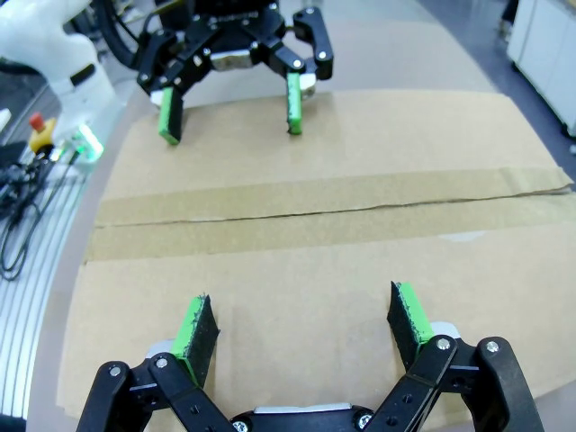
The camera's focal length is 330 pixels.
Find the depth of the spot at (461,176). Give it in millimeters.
187 mm
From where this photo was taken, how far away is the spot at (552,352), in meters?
0.116 m
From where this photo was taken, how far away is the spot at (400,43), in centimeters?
50.8 cm
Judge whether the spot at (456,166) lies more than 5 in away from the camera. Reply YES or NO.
YES
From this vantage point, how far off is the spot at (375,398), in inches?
4.8 in
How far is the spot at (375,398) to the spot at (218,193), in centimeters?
14.2 cm
